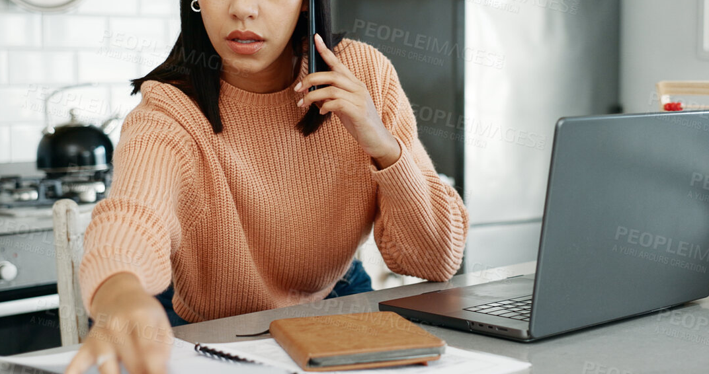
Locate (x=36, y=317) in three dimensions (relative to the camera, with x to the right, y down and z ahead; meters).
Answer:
(-0.75, 0.31, 2.55)

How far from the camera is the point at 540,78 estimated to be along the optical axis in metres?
3.45

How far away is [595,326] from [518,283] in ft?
0.80

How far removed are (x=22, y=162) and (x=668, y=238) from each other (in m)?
2.21

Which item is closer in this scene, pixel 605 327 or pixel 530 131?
pixel 605 327

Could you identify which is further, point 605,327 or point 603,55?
point 603,55

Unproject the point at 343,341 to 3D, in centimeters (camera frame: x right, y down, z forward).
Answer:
(-1, 15, 105)

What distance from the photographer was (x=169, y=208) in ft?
4.33

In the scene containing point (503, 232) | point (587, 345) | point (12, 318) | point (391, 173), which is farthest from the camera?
point (503, 232)

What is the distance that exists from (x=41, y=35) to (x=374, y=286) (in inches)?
48.0

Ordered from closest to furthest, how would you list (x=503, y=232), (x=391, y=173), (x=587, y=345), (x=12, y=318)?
(x=587, y=345) < (x=391, y=173) < (x=12, y=318) < (x=503, y=232)

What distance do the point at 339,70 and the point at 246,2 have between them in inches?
6.0

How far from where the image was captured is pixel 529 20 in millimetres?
3383

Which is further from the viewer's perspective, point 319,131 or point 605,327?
point 319,131

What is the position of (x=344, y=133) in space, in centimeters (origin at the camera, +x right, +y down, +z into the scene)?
(-1, -9, 163)

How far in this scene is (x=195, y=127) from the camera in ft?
4.97

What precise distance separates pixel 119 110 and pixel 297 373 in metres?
2.30

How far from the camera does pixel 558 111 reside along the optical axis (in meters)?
3.51

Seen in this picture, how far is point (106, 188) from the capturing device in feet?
9.13

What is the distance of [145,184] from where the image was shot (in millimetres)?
1301

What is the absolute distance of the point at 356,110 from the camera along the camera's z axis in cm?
140

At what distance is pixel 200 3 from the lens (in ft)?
4.72

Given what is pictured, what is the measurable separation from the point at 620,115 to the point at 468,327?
12.1 inches
